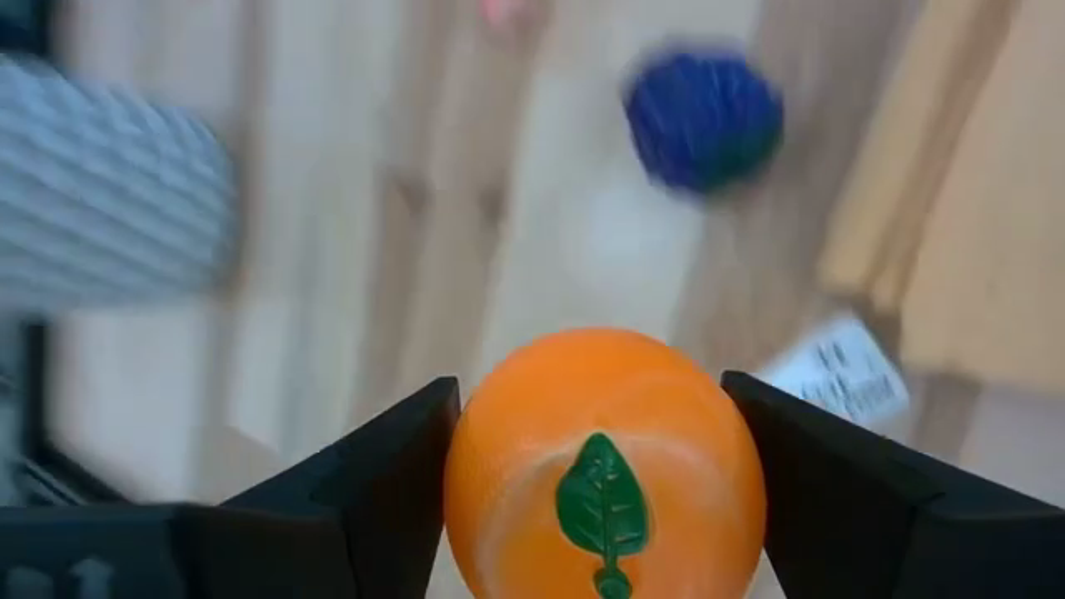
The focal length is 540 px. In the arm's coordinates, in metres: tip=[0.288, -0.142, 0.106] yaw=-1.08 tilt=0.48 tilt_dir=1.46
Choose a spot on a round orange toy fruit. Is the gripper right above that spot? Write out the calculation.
Round orange toy fruit: pixel (608, 475)
Where the gripper would land: (587, 399)
Gap right in the picture ~ 0.015 m
Gap up in the picture ~ 0.000 m
Picture right, in the arm's axes = (cos(yaw), sin(yaw)) = (cos(-1.08), sin(-1.08)) = (0.471, -0.882)
Picture up, in the arm's axes = (-sin(yaw), cos(yaw)) = (0.882, 0.471)
Move = gap right * picture right + gap up * picture up = 0.015 * (0.471, -0.882) + 0.000 * (0.882, 0.471) = (0.007, -0.013) m
Target = tip + move = (0.288, -0.142) + (0.007, -0.013) = (0.295, -0.155) m
Length of the move = sqrt(0.007**2 + (-0.013)**2) = 0.015 m
Lined up (within 0.02 m)? 0.015 < 0.02, so yes
